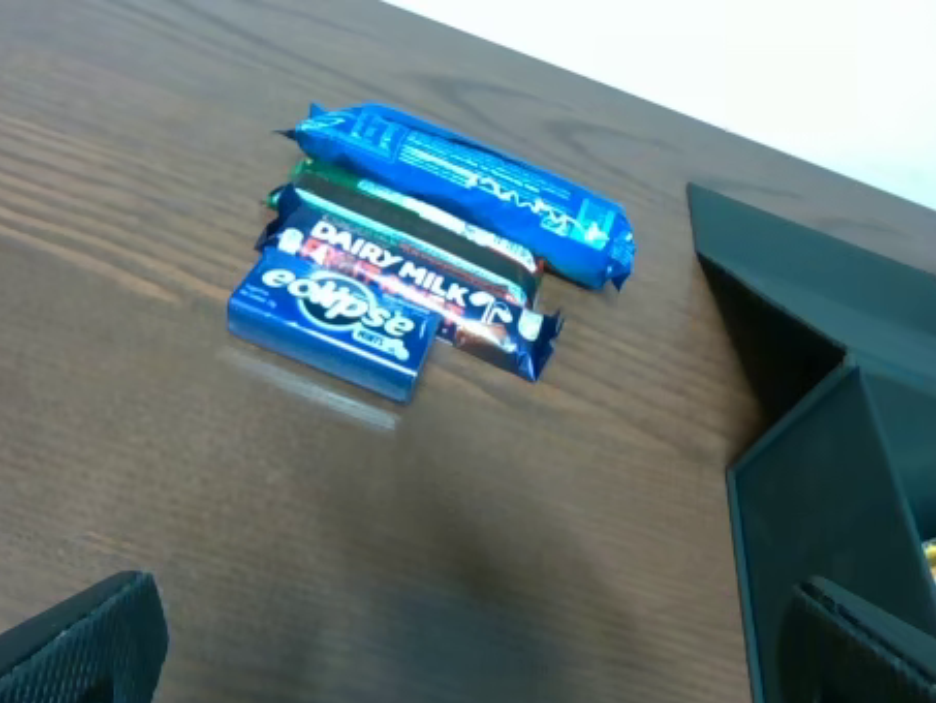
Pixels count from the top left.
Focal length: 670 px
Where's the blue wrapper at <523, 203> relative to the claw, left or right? The blue wrapper at <523, 203>? right.
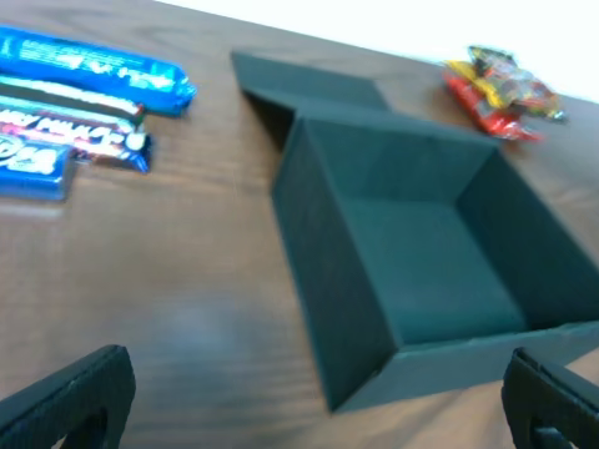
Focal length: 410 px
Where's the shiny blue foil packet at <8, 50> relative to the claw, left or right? The shiny blue foil packet at <8, 50>? left.
